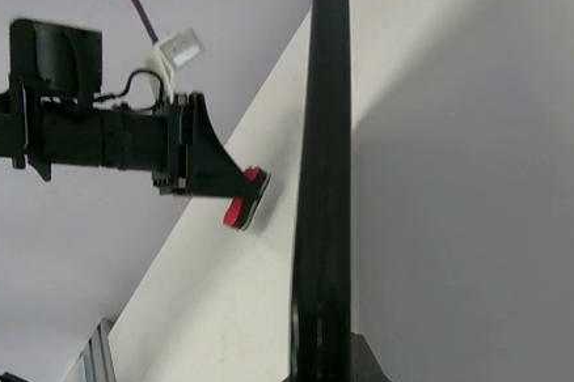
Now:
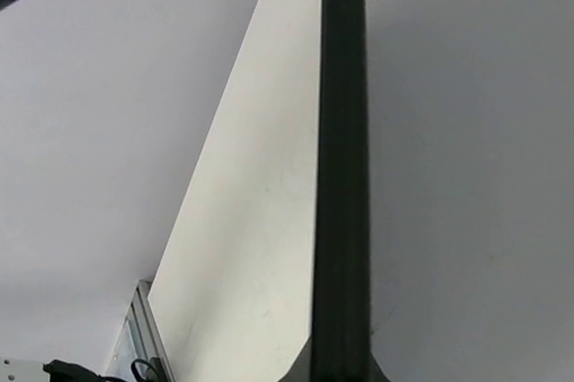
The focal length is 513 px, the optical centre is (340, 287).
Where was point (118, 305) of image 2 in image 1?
[75, 341]
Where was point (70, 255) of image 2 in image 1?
[40, 285]
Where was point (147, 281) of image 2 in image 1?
[109, 321]
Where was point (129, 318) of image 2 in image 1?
[84, 354]
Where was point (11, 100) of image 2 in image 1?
hidden
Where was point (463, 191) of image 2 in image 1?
[400, 275]
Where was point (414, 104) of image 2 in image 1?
[373, 202]
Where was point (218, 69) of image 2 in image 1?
hidden
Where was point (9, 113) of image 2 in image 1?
hidden
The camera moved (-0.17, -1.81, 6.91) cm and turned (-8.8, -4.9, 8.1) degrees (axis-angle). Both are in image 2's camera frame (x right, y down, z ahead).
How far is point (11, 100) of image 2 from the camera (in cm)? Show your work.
Same point in image 1: hidden, so can't triangulate
Depth ≈ 65.2 cm
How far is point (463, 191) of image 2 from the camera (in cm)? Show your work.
Same point in image 1: (400, 275)
Lens distortion: small
Corrected for the turn = (400, 275) rotated by (8.8, 4.9, -8.1) degrees = (438, 183)
Shift in x = 438 − 463 = -25 px
Pixels from centre = 438 − 340 = 98 px
Depth = (focal length × move right − pixels from centre × move ahead) / shift = (513 × (-0.17) − 98 × 6.91) / (-25) = (-87.21 − 677.18) / (-25) = -764.39 / (-25) = 30.6 cm
